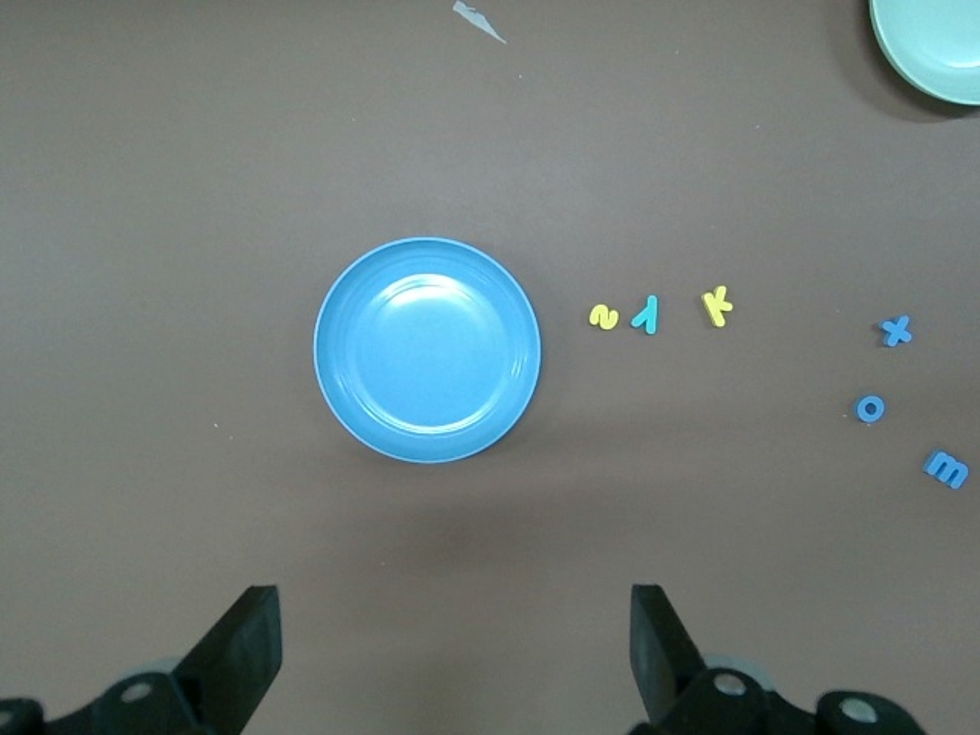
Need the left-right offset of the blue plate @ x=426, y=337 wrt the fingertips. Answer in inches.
left by 2.0

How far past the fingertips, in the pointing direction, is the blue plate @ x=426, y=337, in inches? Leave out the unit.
14.8

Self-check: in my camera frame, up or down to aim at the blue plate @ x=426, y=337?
up

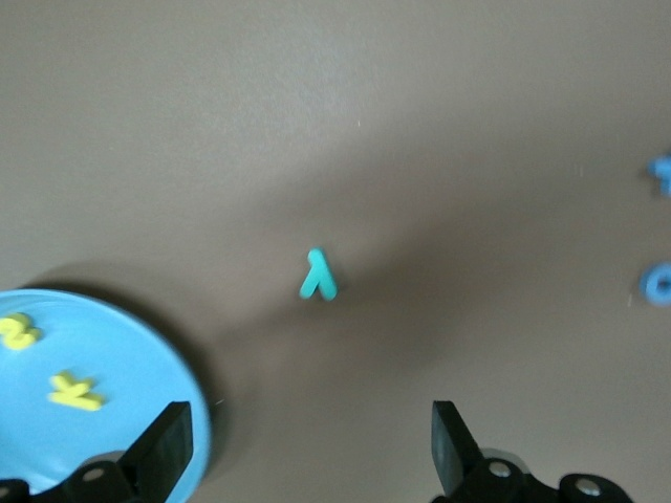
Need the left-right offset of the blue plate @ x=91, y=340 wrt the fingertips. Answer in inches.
left by 6.2

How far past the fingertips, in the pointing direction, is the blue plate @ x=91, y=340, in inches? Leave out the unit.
4.3

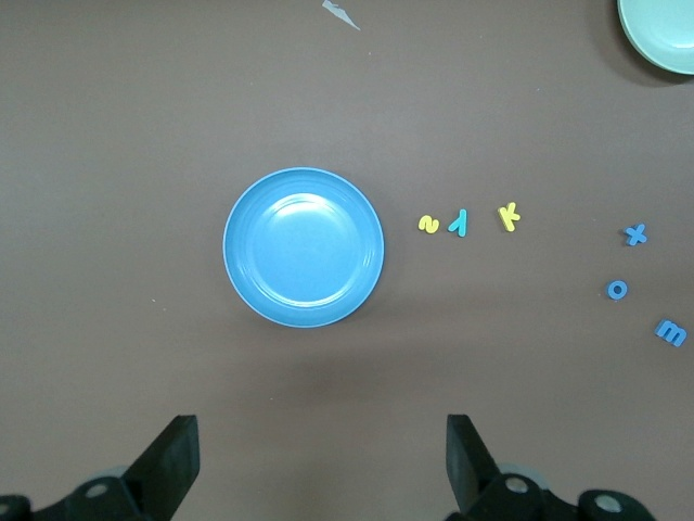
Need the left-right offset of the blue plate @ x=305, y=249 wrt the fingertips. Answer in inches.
left by 1.9

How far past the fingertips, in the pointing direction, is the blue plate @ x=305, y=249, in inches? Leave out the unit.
14.8

